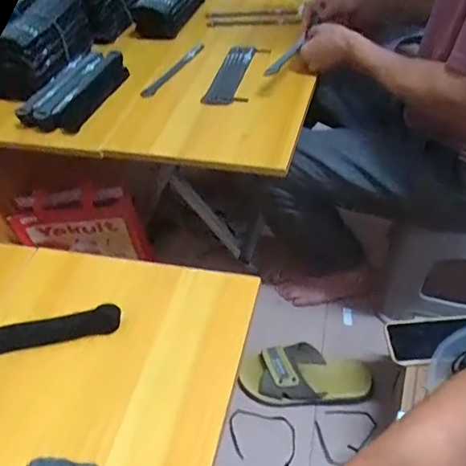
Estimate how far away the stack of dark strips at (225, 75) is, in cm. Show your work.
Opposite edges: (247, 47), (214, 105)
Real size across the view ≈ 12.0 cm
Apparent size = √((247 − 214)² + (105 − 47)²) = 67 px
Focal length ≈ 480 px
Distance from the camera = focal length × real size / apparent size = 480 × 12.0 / 67 = 86.0 cm
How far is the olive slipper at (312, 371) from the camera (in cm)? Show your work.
Opposite edges: (238, 377), (371, 371)
Real size across the view ≈ 26.6 cm
Apparent size = √((371 − 238)² + (377 − 371)²) = 133 px
Distance from the camera = focal length × real size / apparent size = 480 × 26.6 / 133 = 96.0 cm
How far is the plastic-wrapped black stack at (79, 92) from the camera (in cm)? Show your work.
Opposite edges: (31, 127), (119, 51)
Real size across the view ≈ 20.8 cm
Apparent size = √((119 − 31)² + (127 − 51)²) = 116 px
Distance from the camera = focal length × real size / apparent size = 480 × 20.8 / 116 = 86.1 cm
